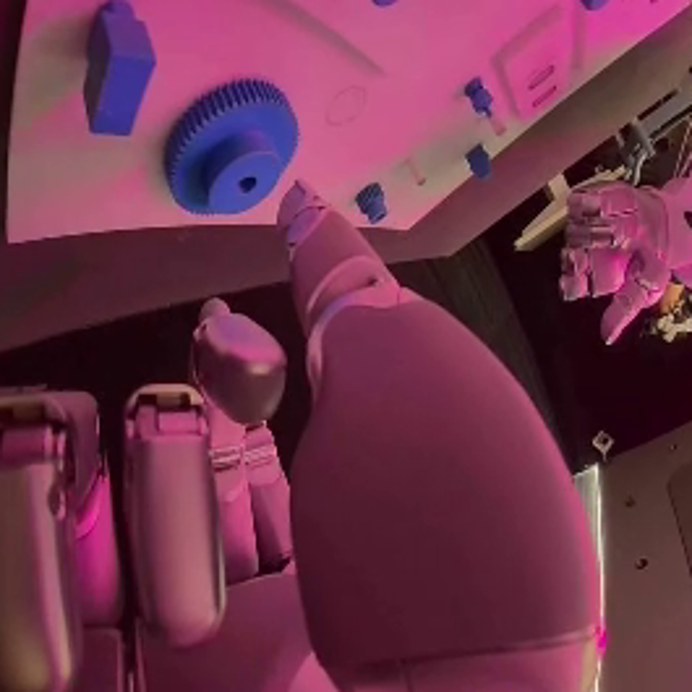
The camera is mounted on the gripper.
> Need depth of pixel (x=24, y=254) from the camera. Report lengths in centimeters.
Close to 12.4 centimeters.
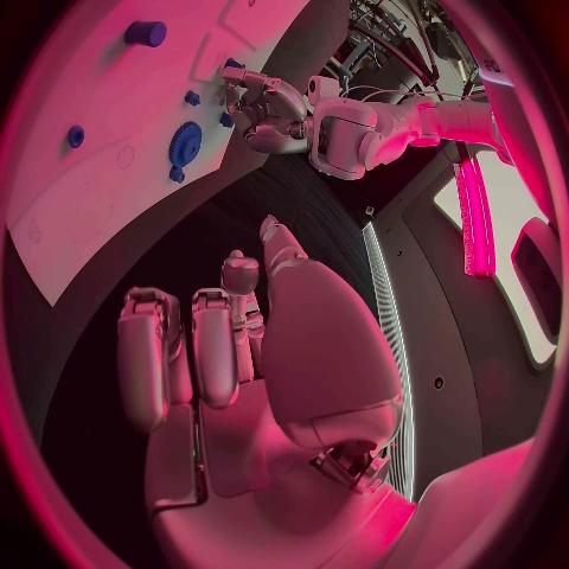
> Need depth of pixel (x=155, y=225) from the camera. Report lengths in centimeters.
Close to 25.1 centimeters.
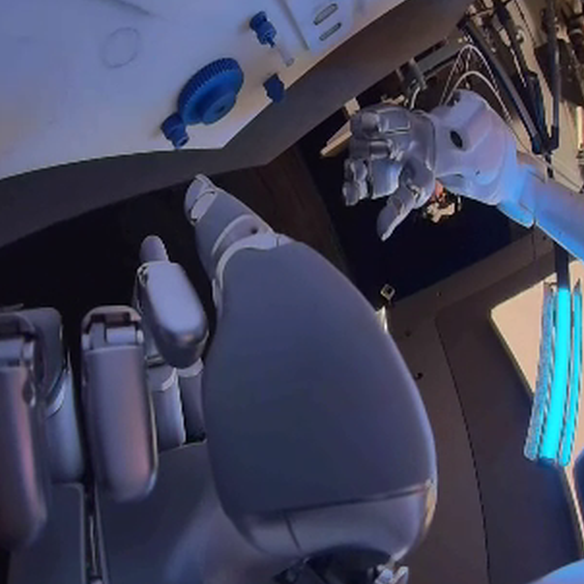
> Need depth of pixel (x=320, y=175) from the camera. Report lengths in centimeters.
Close to 281.1 centimeters.
